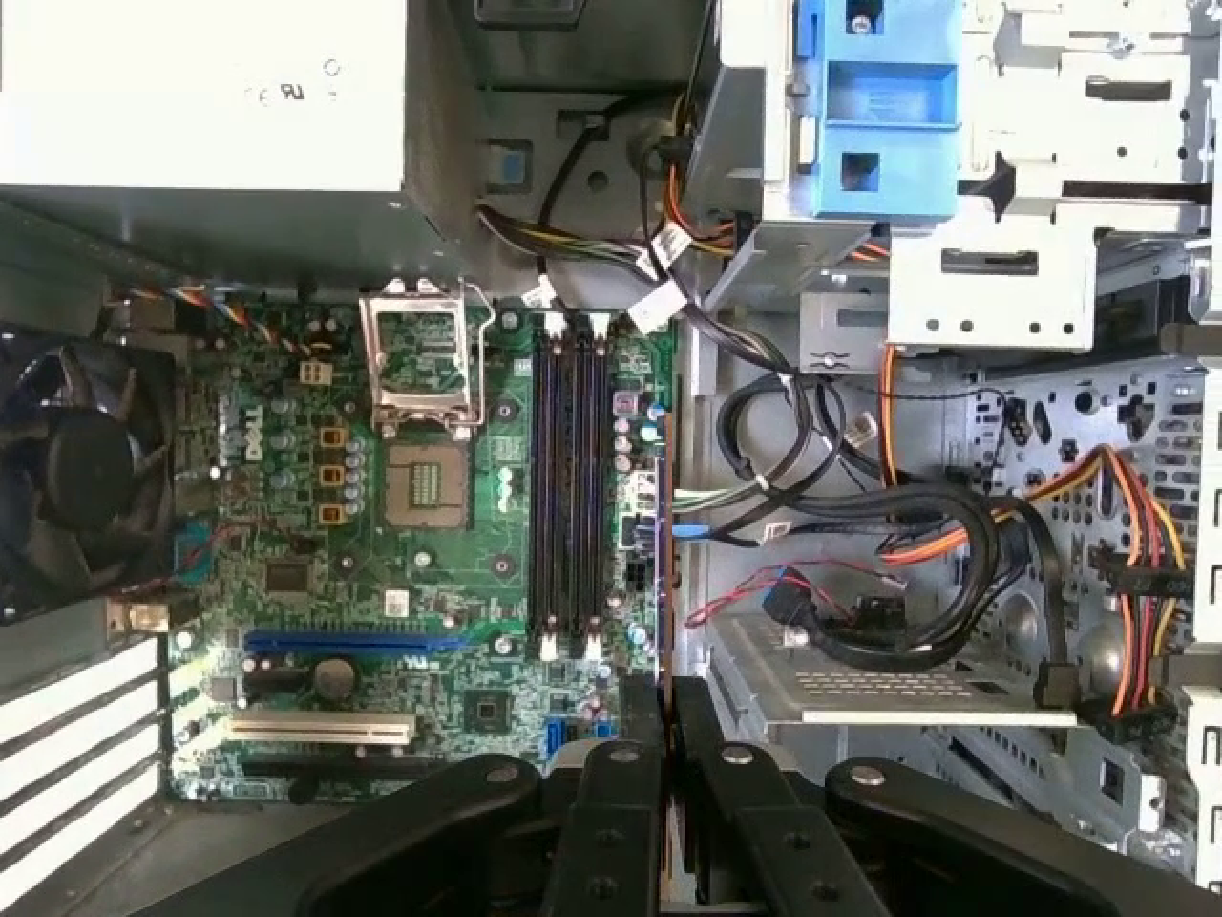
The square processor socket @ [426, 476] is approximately 4.1 centimeters in width.
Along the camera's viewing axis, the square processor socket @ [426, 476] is 36.4 centimeters out.
